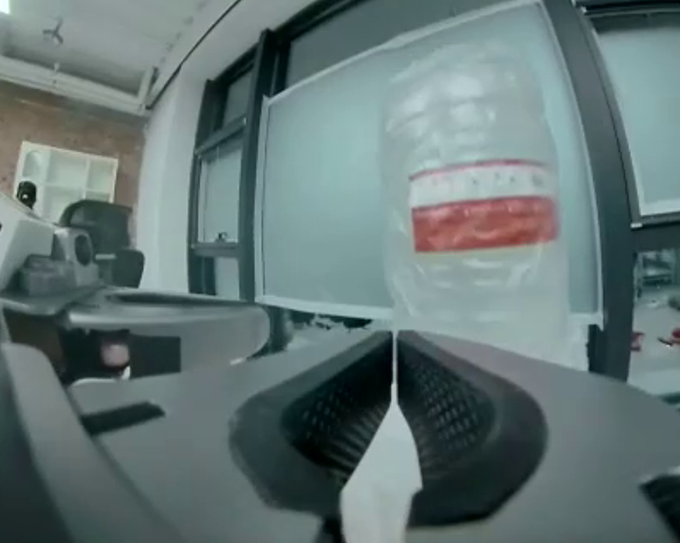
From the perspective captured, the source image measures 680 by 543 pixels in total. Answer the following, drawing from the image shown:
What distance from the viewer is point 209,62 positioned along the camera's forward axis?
1.647 m

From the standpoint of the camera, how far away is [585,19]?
318mm

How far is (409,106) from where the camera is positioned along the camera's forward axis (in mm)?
267

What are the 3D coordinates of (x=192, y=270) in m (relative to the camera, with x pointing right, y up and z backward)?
(-1.188, -0.034, -2.044)

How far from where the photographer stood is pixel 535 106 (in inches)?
8.51

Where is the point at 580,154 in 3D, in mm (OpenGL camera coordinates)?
(722, 318, -517)

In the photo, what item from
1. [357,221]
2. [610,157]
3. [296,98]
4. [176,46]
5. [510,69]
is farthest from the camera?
[176,46]

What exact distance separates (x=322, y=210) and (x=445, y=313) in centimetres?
98.1

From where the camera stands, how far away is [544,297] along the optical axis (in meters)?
0.240

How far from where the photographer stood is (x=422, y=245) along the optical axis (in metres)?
0.288

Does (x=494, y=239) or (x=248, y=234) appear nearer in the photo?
(x=494, y=239)

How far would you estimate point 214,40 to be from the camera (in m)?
1.386

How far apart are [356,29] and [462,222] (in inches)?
58.54

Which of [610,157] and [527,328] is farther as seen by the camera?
[610,157]

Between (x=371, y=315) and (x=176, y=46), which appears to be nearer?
(x=371, y=315)

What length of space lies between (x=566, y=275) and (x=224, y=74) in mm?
2650

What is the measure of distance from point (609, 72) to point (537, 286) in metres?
0.807

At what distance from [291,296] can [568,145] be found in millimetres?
1373

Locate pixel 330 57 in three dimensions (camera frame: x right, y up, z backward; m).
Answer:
(-0.106, 1.200, -1.161)

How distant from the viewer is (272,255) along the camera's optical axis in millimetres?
1464

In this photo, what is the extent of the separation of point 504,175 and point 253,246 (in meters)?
1.462

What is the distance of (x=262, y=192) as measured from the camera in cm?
146.4

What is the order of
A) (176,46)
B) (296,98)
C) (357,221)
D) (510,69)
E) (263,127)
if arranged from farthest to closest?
(176,46) → (263,127) → (296,98) → (357,221) → (510,69)
